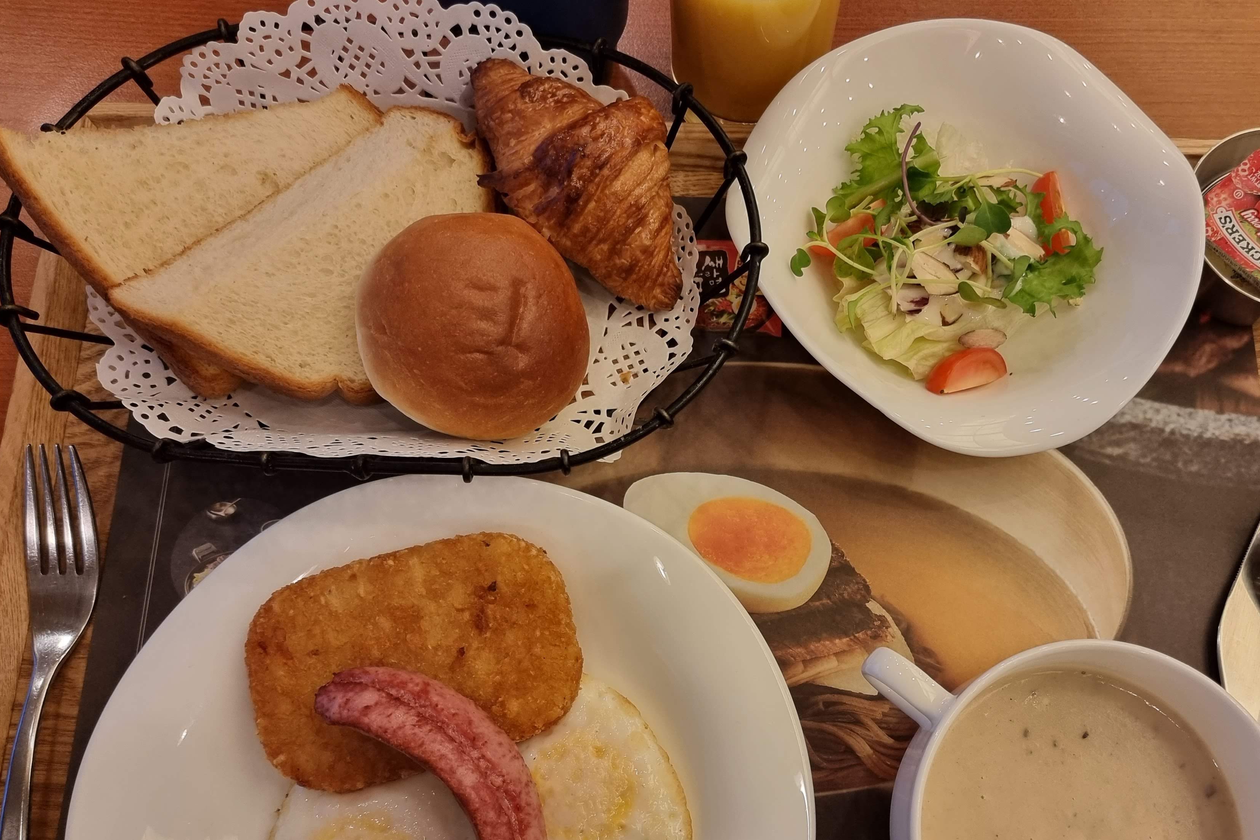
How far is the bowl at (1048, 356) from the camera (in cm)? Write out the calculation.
Endpoints: (761, 232), (1203, 232)
Real size: about 15.2 cm
Size in pixels = 1203 - 761 = 442 px
Focal length: about 1060 px
Distance = focal length * real size / size in pixels = 1060 * 15.2 / 442 = 36.5 cm
